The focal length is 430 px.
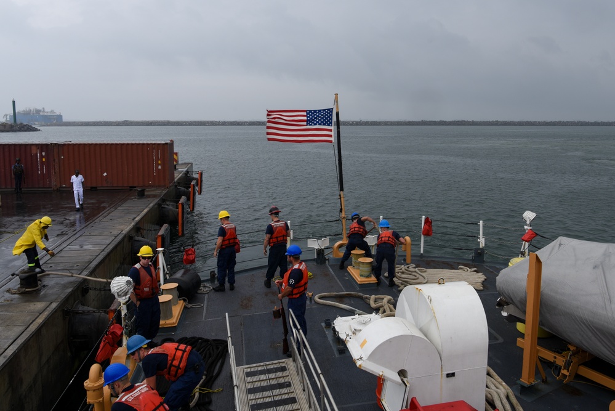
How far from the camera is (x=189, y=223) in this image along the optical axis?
1093 inches

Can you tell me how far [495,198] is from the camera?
33562 mm

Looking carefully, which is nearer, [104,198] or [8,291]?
[8,291]

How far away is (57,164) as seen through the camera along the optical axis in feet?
75.0

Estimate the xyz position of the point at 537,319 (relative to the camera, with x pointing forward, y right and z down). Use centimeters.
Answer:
(578, 307, 152)

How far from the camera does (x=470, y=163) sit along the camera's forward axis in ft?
192

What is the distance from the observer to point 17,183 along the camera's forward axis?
21.4 metres

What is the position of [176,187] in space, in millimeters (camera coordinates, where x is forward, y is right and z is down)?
(26672, -8087, -1101)

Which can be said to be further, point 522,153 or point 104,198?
point 522,153

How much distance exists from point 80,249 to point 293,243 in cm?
1079

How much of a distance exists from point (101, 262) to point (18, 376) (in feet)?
16.1

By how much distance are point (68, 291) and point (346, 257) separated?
6.12 metres

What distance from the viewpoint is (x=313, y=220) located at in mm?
26844

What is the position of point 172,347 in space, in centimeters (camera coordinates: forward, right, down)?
(498, -156, 163)

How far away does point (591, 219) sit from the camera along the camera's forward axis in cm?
2770

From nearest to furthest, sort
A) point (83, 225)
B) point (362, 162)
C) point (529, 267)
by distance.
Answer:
point (529, 267), point (83, 225), point (362, 162)

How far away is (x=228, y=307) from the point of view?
866 cm

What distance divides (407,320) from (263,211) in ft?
82.8

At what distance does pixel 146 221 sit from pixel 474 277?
12.9 m

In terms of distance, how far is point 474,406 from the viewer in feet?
16.4

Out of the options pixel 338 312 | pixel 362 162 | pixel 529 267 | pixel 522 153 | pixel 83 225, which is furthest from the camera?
pixel 522 153

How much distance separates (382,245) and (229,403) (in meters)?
4.67
